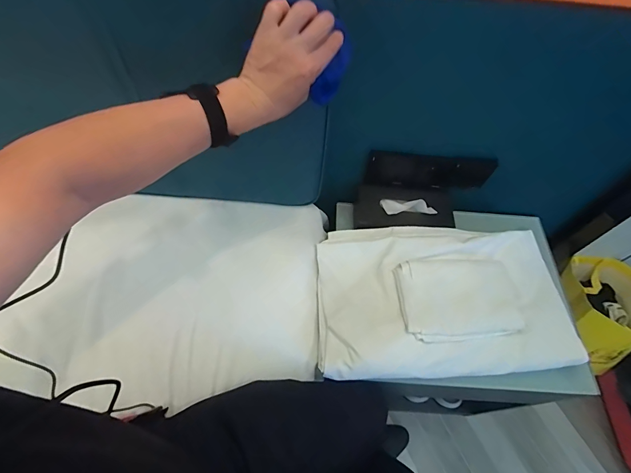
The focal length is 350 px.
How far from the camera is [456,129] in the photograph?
0.637 m

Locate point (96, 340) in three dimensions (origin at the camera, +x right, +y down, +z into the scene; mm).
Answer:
(-370, 175, 583)

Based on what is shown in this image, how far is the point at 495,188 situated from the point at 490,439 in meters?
0.854

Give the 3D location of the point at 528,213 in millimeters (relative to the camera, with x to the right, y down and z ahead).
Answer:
(501, -55, 815)

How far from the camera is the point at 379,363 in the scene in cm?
59.1

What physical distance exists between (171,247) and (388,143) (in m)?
0.465

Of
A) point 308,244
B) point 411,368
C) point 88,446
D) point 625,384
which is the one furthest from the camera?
point 625,384

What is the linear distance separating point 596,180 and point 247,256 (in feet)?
2.370

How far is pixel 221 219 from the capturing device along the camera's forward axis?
0.709 metres

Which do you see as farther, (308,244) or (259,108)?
(308,244)

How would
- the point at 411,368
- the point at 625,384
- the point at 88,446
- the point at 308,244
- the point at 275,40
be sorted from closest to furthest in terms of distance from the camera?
the point at 88,446 → the point at 275,40 → the point at 411,368 → the point at 308,244 → the point at 625,384

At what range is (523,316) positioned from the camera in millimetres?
628

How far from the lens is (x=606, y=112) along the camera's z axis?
1.881 feet

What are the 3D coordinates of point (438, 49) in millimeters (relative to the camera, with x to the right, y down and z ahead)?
(182, -278, 514)

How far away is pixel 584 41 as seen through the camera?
0.490m

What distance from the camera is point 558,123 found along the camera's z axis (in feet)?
1.985

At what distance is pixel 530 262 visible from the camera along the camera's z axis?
691mm

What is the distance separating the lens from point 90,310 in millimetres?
600

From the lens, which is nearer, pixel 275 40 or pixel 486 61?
pixel 275 40

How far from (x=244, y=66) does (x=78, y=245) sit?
462 millimetres

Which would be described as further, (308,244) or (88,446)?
(308,244)

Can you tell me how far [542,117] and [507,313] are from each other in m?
0.350

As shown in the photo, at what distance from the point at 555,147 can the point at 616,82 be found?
13.7 cm
